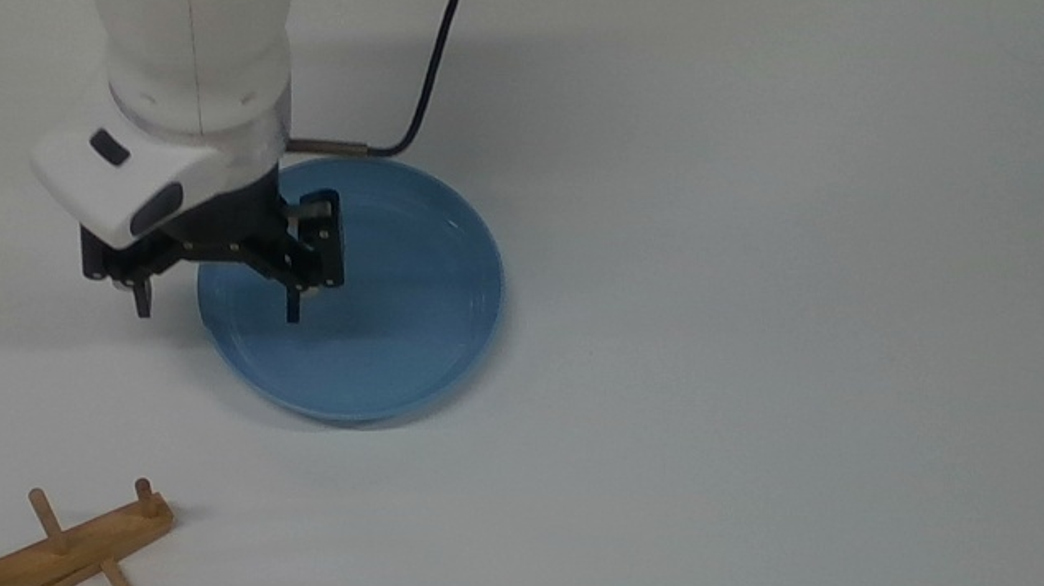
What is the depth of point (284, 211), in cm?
81.2
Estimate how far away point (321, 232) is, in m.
0.808
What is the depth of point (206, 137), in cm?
68.9
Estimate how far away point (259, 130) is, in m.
0.702
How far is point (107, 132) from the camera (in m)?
0.698
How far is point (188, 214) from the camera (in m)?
0.756
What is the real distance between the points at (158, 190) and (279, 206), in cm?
13.1
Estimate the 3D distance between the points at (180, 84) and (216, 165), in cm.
5.2
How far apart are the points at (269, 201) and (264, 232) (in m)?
0.035
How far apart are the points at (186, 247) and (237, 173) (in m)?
0.101
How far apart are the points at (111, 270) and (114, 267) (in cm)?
0.5
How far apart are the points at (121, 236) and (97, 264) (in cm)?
14.3
